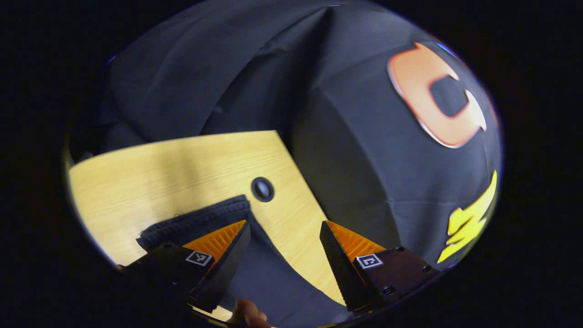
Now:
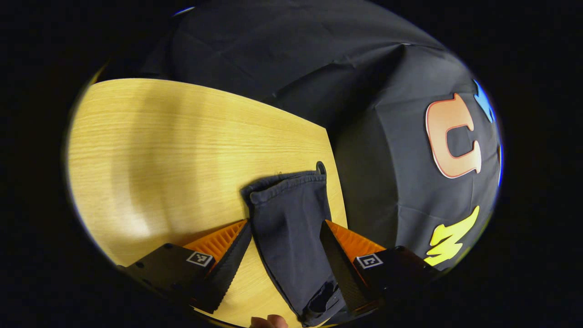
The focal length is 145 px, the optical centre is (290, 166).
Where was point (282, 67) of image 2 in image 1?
[212, 79]
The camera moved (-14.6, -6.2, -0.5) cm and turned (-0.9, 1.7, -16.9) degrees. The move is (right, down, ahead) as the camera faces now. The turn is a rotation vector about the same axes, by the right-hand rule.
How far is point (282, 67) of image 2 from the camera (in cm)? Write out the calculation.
In image 1: (212, 79)
Lens distortion: too large to triangulate
Depth ~ 36.9 cm
